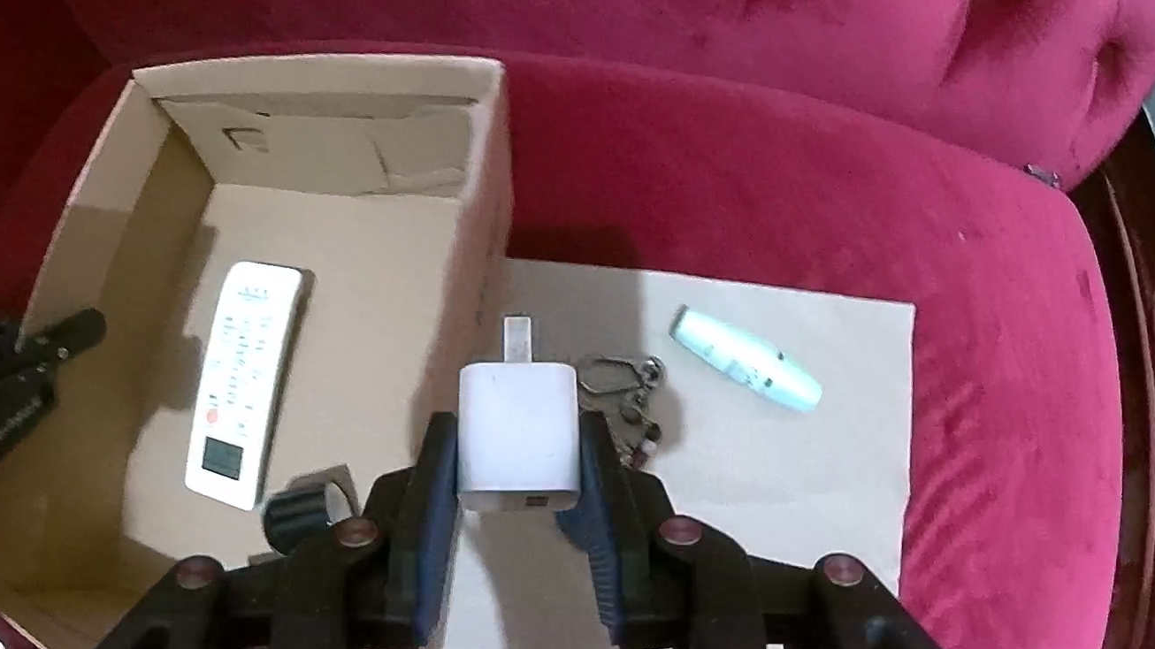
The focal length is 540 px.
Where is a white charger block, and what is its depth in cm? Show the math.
Location: (520, 446)
Opposite edges: (459, 415), (578, 413)
Size in the image = √((578 − 459)² + (415 − 413)²) = 119 px
True size ≈ 2.5 cm
Distance from the camera = focal length × true size ÷ size in the image = 540 × 2.5 ÷ 119 = 11.3 cm
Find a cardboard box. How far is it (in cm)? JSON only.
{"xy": [363, 171], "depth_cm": 30.1}
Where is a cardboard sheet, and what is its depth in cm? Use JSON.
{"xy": [800, 486], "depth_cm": 25.0}
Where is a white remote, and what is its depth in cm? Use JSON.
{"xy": [260, 299], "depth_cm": 27.4}
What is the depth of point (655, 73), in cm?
37.4
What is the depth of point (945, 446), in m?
0.251
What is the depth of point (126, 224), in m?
0.242
